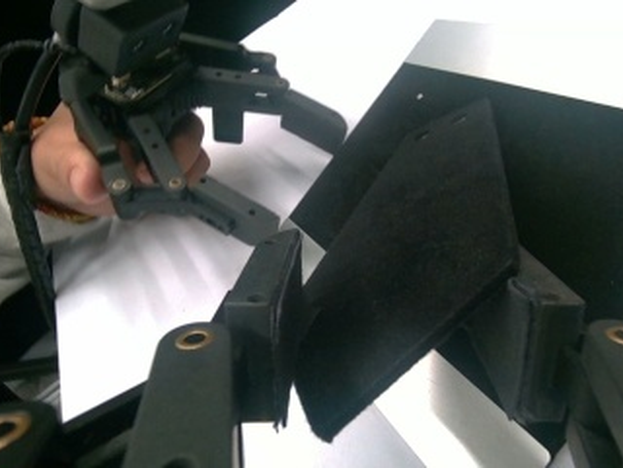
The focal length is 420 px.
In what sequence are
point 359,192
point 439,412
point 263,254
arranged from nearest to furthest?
point 263,254 → point 439,412 → point 359,192

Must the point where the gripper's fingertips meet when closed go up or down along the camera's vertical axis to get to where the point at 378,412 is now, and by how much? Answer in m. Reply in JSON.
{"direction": "down", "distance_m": 0.057}

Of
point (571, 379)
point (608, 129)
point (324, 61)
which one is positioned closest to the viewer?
point (571, 379)

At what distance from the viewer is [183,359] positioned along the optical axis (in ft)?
0.210

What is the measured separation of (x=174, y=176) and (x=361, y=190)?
0.278 feet

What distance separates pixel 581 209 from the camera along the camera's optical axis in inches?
4.30

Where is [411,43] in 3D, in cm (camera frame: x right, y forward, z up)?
(7.6, 31.2, 14.3)

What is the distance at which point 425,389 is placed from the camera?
5.77 inches

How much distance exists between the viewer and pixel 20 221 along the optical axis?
26.3cm

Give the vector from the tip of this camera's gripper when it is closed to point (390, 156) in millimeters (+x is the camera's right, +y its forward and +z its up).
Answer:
(17, 78, 41)

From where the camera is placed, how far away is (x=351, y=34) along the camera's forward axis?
367 mm

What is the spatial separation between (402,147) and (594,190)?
8.2cm

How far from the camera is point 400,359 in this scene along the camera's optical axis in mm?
74

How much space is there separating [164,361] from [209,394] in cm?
1.1

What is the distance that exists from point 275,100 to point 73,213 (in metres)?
0.157

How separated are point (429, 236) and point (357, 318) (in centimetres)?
2.5

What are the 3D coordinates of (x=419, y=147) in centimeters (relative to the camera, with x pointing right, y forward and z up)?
(4.3, 16.5, 3.4)

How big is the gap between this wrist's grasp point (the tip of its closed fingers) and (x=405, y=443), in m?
0.070

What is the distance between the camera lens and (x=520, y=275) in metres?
0.074

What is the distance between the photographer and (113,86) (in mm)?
204

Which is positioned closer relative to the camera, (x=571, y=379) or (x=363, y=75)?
(x=571, y=379)

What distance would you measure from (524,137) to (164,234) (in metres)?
0.231

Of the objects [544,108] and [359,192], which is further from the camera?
[359,192]

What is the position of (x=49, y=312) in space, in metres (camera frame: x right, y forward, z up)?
(-0.172, 0.295, -0.052)

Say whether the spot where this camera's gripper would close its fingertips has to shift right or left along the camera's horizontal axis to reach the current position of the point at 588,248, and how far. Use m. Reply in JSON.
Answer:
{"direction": "right", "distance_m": 0.051}

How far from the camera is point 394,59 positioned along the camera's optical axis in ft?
1.006

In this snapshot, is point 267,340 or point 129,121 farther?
point 129,121
